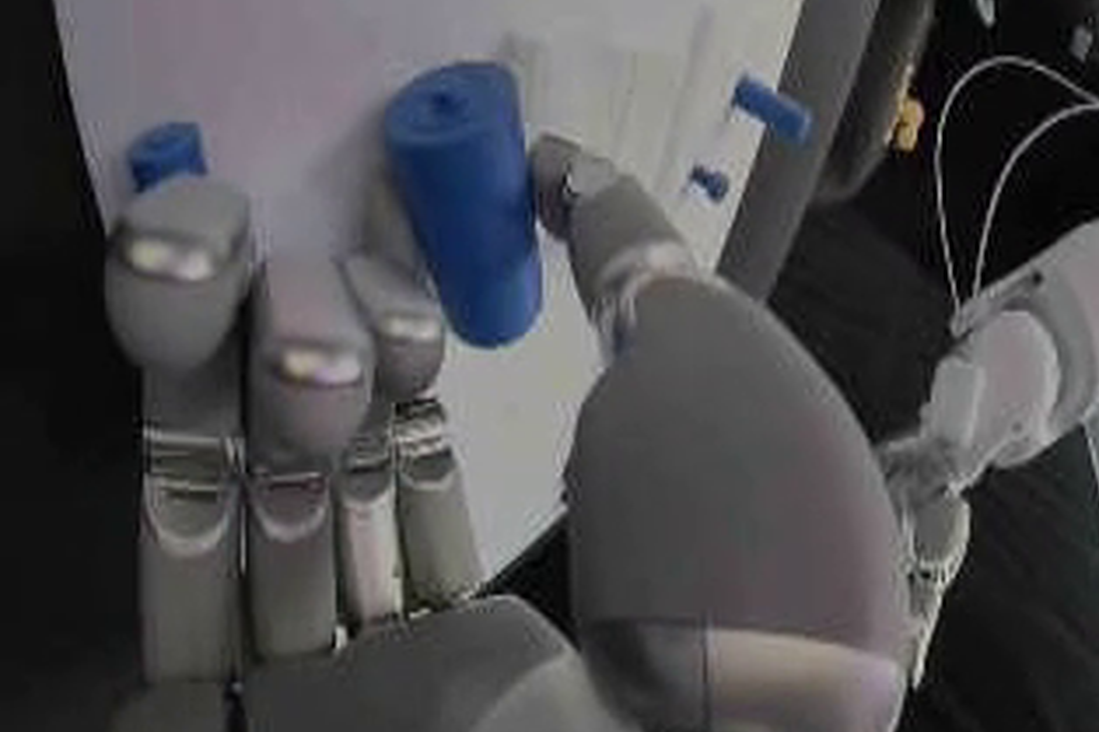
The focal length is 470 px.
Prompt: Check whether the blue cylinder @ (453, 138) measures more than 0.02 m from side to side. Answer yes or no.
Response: yes

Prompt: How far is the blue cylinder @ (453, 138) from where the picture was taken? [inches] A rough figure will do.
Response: I'd say 4 in.

